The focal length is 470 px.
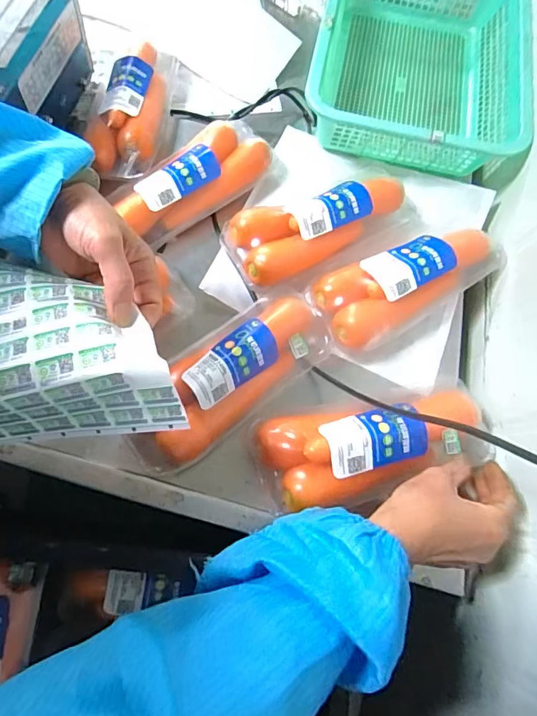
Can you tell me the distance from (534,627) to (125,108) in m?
0.663

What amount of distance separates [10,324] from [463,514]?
0.377 m

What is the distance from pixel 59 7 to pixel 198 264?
1.074ft

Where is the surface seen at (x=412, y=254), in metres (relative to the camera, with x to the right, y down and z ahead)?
(0.158, -0.118, 0.530)

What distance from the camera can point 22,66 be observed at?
0.434 metres

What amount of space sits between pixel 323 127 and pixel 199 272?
248 millimetres

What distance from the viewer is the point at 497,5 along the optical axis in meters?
0.688

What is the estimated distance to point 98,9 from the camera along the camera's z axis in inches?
24.74

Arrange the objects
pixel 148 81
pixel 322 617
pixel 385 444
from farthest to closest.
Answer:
1. pixel 148 81
2. pixel 385 444
3. pixel 322 617

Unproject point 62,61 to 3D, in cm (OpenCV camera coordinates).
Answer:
(-25.0, -36.0, 50.6)

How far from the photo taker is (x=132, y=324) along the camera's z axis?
13.09 inches

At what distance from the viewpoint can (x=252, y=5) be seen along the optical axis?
0.653 meters

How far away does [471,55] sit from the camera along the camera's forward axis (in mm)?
710

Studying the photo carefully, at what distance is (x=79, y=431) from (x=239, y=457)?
0.190 metres

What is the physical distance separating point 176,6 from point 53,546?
772mm

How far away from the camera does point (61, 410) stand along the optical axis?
1.080 feet

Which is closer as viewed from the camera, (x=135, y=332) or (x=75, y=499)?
(x=135, y=332)

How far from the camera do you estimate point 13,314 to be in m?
0.310

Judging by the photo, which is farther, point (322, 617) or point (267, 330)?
point (267, 330)

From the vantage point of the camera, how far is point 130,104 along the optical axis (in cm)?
54.0

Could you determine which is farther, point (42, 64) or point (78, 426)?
point (42, 64)

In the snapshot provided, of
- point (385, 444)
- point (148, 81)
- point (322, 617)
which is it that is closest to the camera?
point (322, 617)

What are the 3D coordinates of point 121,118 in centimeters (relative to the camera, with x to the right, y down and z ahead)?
(-18.2, -29.8, 53.3)
